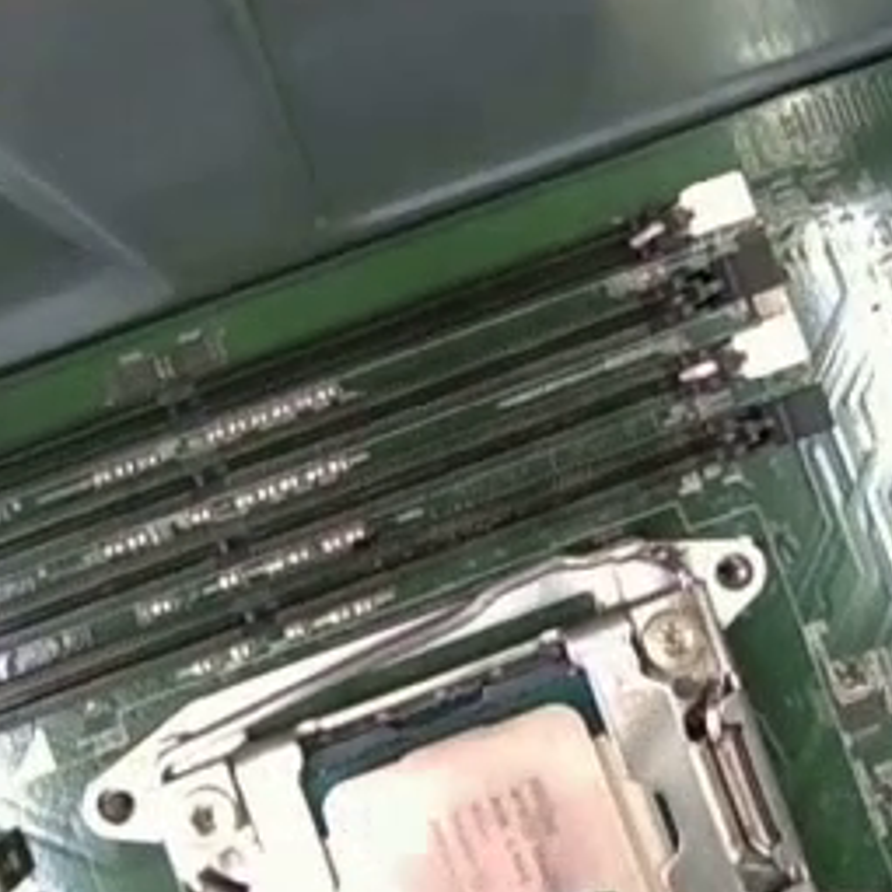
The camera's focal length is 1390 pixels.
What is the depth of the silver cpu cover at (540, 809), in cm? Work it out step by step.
Real size ≈ 8.4 cm
Opposite edges: (180, 876), (769, 767)
Apparent size = √((769 - 180)² + (876 - 767)²) = 599 px
Distance from the camera = focal length · real size / apparent size = 1390 · 8.4 / 599 = 19.5 cm
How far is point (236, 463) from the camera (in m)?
0.196
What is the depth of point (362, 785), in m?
0.190
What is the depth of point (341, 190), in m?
0.171
